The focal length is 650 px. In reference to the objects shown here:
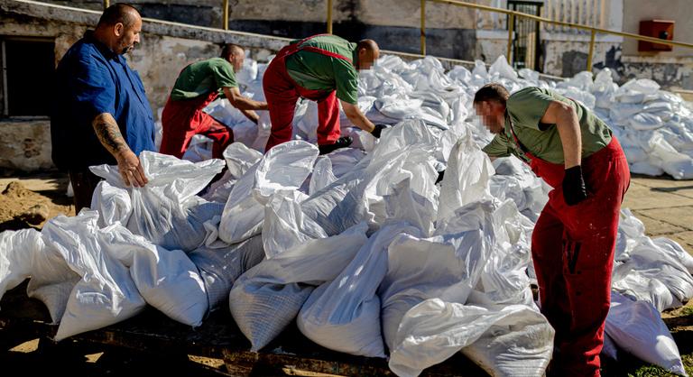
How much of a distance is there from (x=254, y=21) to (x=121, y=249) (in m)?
8.67

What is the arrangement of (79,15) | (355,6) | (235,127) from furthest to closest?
(355,6) > (79,15) > (235,127)

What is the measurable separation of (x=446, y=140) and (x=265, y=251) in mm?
2043

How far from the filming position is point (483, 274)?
7.71ft

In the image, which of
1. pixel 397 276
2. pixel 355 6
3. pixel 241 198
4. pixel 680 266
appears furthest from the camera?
pixel 355 6

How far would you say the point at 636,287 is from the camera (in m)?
3.22

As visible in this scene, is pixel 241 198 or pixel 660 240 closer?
pixel 241 198

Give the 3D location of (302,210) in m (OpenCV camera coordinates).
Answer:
(-0.18, 0.09, 2.63)

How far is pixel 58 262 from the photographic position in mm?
2566

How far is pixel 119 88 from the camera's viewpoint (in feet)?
10.6

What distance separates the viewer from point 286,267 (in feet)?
7.75

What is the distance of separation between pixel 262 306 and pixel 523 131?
4.07ft

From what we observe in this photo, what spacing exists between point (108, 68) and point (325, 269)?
5.27 feet

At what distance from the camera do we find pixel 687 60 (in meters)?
12.9

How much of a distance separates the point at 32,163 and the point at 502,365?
6.34 metres

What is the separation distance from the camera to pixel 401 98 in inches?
222

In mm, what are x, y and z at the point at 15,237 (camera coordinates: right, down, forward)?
(-1321, 196, 2609)

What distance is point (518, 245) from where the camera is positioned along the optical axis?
2730mm

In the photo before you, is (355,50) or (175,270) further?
(355,50)

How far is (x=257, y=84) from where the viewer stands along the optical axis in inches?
249

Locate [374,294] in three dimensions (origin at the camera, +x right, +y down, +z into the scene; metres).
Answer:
(0.10, 0.37, 2.27)

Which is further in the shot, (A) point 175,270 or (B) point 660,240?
(B) point 660,240

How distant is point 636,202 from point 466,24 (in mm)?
6270
